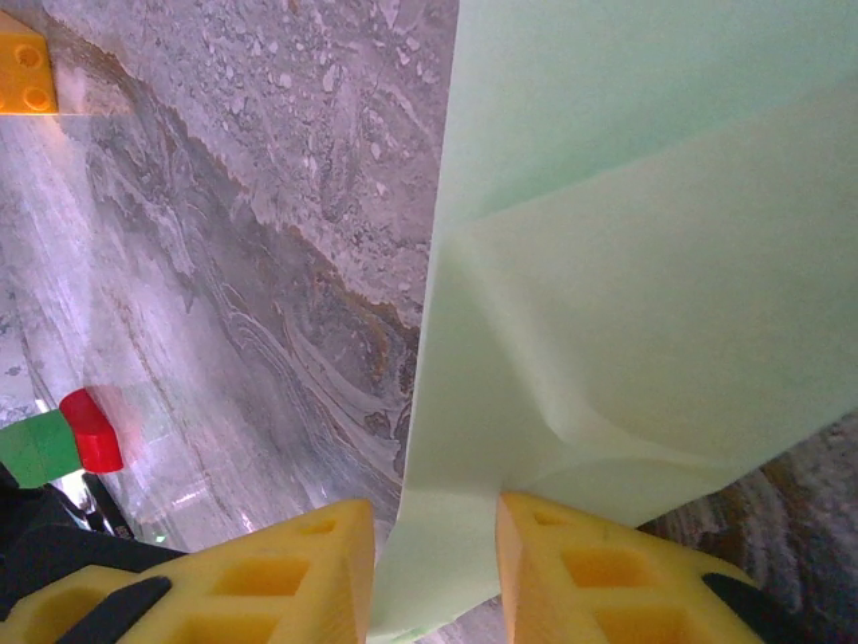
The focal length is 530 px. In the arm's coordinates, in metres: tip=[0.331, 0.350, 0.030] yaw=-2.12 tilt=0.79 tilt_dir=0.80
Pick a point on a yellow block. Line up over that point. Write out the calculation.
Yellow block: at (27, 74)
Going straight down, the gripper lands at: (455, 508)
Error right in the image ≈ -0.235 m
Error up in the image ≈ 0.102 m
Image right, in the arm's axes = (cos(yaw), sin(yaw)) = (cos(-2.12), sin(-2.12)) = (-0.522, -0.853)
Image up, in the arm's axes = (-sin(yaw), cos(yaw)) = (0.853, -0.522)
Move = error right × image right + error up × image up = -0.235 × (-0.522, -0.853) + 0.102 × (0.853, -0.522) = (0.210, 0.147) m
New position = tip + move = (0.331, 0.350) + (0.210, 0.147) = (0.541, 0.497) m
Length of the move = √(0.210² + 0.147²) = 0.256 m
Already lined up (within 0.02 m)? 0.256 ≥ 0.02, so no
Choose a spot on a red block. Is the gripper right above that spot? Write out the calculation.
Red block: at (90, 430)
Going straight down, the gripper lands at: (455, 508)
Error right in the image ≈ -0.312 m
Error up in the image ≈ -0.095 m (measured parallel to the ground, though from here the point appears above the landing spot)
Image right, in the arm's axes = (cos(yaw), sin(yaw)) = (cos(-2.12), sin(-2.12)) = (-0.522, -0.853)
Image up, in the arm's axes = (-sin(yaw), cos(yaw)) = (0.853, -0.522)
Move = error right × image right + error up × image up = -0.312 × (-0.522, -0.853) + (-0.095) × (0.853, -0.522) = (0.082, 0.316) m
New position = tip + move = (0.331, 0.350) + (0.082, 0.316) = (0.413, 0.666) m
Length of the move = √(0.082² + 0.316²) = 0.326 m
Lined up (within 0.02 m)? 0.326 ≥ 0.02, so no
